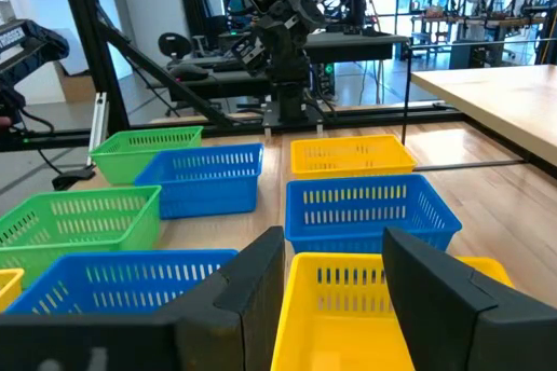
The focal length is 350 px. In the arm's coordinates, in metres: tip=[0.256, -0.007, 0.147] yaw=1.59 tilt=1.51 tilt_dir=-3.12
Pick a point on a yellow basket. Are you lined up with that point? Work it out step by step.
Yellow basket: at (352, 305)
Where the gripper would land if lowered vertically: below the picture
Error right in the picture ≈ 0.019 m
Error up in the picture ≈ 0.125 m
Picture right, in the arm's axes = (cos(yaw), sin(yaw)) = (cos(1.59), sin(1.59)) = (-0.019, 1.000)
Picture up, in the arm's axes = (-sin(yaw), cos(yaw)) = (-1.000, -0.019)
Move = error right · picture right + error up · picture up = 0.019 · (-0.019, 1.000) + 0.125 · (-1.000, -0.019) = (-0.125, 0.017) m
Goal = tip + move = (0.256, -0.007) + (-0.125, 0.017) = (0.131, 0.010) m
Distance to move = √((-0.125)² + 0.017²) = 0.126 m
Lined up (within 0.02 m)? 0.126 ≥ 0.02, so no
